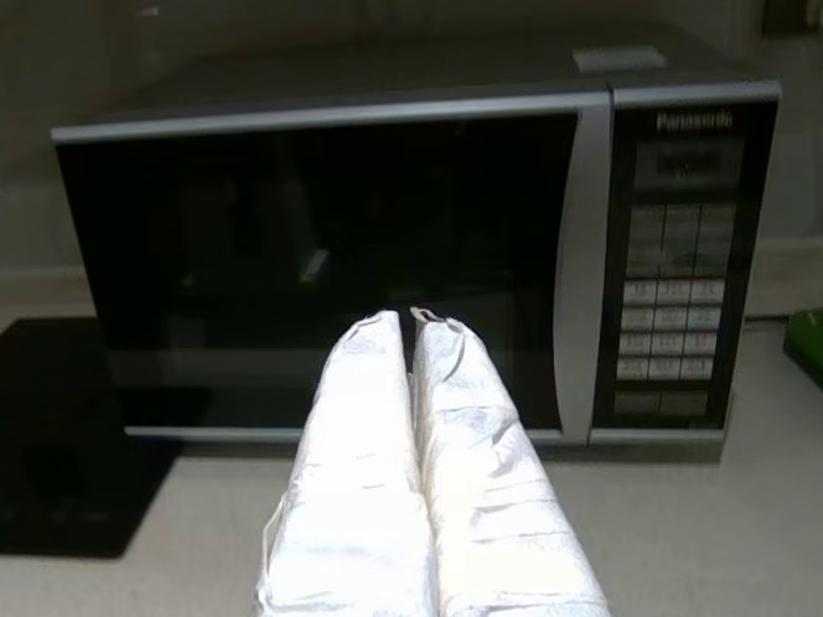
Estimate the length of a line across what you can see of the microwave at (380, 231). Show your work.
Physical span: about 47.9 cm
Opposite edges: (72, 220), (752, 245)
Span in pixels = sqrt((752 - 72)^2 + (245 - 220)^2) = 680 px
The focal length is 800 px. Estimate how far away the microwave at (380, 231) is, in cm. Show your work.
Distance from the camera = focal length * physical span / span in pixels = 800 * 47.9 / 680 = 56.4 cm
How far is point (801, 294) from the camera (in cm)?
87.5
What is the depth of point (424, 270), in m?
0.579
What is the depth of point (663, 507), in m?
0.593
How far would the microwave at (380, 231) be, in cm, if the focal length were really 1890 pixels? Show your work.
Distance from the camera = focal length * physical span / span in pixels = 1890 * 47.9 / 680 = 133.1 cm
